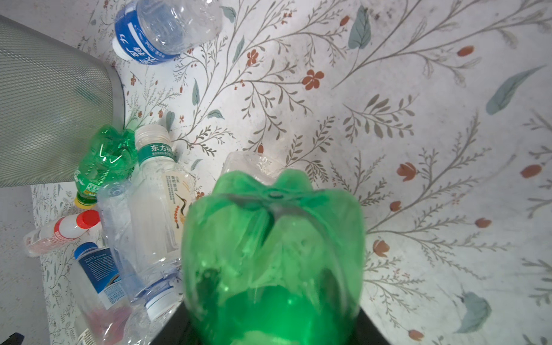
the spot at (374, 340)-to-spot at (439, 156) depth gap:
8.3 cm
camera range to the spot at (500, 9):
12.8 cm
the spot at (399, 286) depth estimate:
15.5 cm
